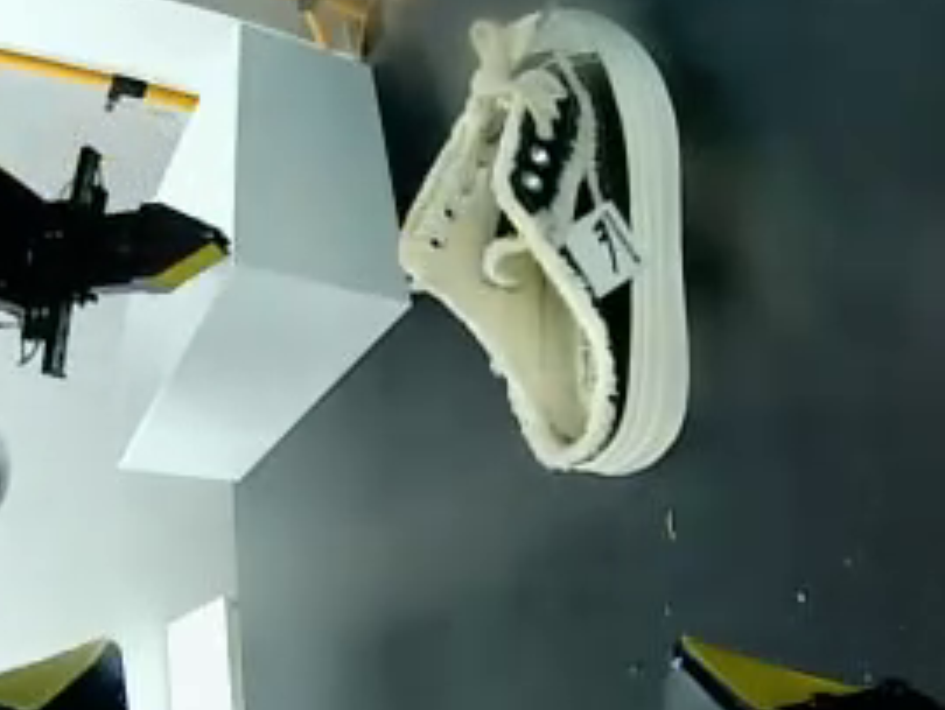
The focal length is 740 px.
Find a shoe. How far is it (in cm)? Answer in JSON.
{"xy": [554, 250], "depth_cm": 29.5}
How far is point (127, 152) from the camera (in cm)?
182.7
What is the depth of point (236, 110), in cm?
54.7
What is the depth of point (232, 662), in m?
1.21
